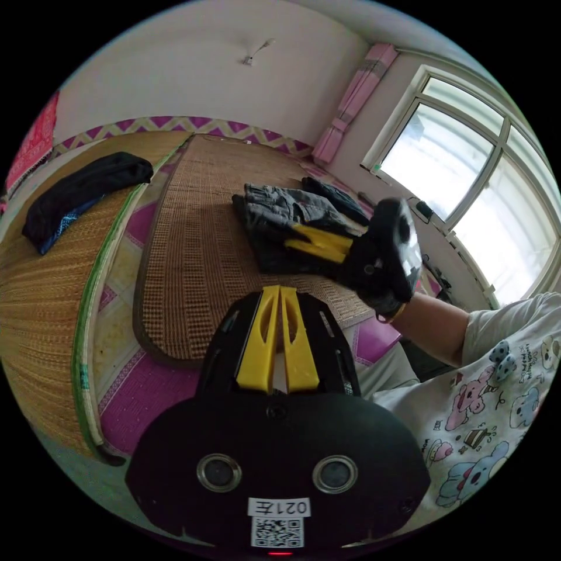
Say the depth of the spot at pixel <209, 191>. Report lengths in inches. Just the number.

15.9

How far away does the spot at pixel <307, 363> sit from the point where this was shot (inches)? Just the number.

2.7

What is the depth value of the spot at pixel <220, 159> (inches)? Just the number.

25.3

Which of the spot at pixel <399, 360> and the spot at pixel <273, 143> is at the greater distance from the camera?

spot at pixel <273, 143>

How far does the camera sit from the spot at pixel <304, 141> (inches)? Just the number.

60.3

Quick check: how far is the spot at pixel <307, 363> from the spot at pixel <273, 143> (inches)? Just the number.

85.2

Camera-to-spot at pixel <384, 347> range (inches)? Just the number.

12.5

